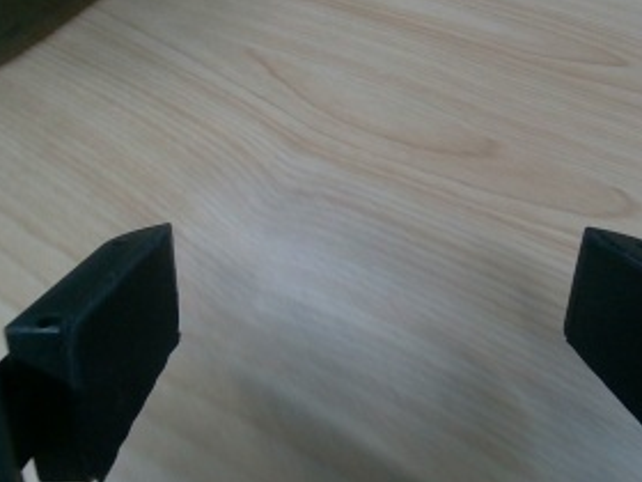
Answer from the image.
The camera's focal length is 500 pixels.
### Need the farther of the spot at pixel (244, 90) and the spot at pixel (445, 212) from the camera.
spot at pixel (244, 90)

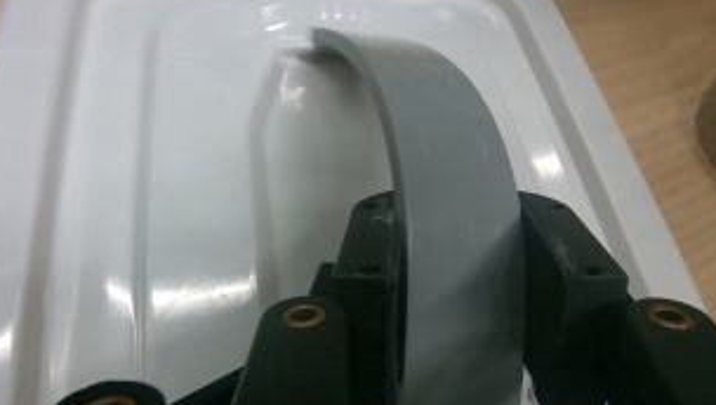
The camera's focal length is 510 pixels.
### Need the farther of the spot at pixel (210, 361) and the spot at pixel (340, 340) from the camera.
spot at pixel (210, 361)

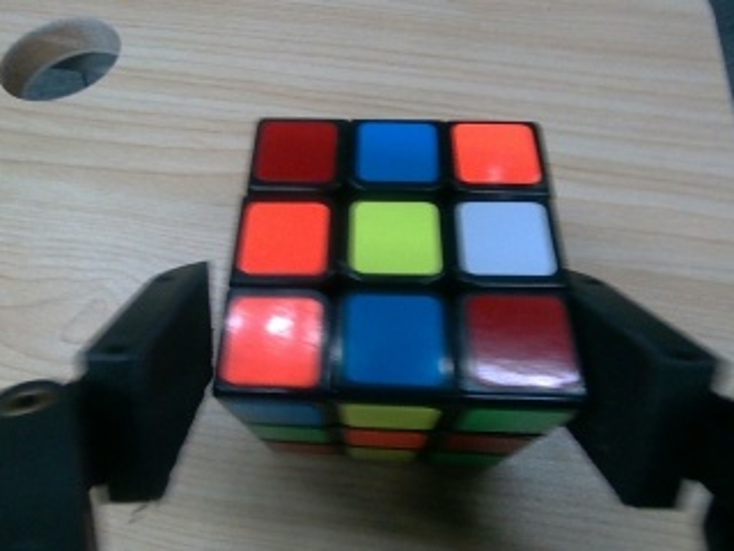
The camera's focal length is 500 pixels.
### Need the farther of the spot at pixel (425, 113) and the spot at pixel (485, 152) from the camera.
spot at pixel (425, 113)

